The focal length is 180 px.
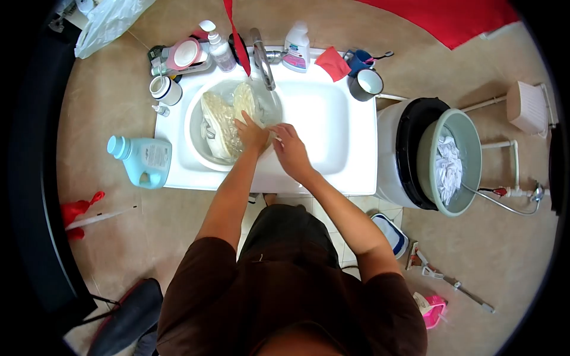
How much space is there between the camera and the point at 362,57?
48.5 centimetres

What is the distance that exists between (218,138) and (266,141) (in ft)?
0.526

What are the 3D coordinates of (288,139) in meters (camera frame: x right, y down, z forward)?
(0.007, -0.064, 0.398)

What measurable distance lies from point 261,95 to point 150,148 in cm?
44.2

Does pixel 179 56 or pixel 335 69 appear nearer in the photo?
pixel 179 56

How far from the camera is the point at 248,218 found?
3.763ft

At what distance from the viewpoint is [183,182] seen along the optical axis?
0.644 meters

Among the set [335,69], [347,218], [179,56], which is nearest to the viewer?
[347,218]

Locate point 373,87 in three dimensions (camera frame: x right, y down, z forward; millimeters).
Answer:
(322, -295, 566)

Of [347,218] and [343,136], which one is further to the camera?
[343,136]

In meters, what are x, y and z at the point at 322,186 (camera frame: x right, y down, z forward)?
(0.079, 0.038, 0.384)

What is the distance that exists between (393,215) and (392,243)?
28.7 cm

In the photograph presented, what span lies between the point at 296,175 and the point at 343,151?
287 millimetres

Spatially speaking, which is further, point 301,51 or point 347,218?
point 301,51

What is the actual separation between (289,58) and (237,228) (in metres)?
0.507

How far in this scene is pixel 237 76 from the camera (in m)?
0.576

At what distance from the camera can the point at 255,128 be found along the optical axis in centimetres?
56.0

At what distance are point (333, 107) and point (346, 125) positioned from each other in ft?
0.307

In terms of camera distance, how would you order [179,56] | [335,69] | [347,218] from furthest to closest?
[335,69] > [179,56] > [347,218]

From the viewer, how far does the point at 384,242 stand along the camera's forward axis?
312 mm

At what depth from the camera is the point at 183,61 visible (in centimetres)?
43.0

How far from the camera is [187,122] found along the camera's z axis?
0.556m

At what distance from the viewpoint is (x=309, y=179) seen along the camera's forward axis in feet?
1.267
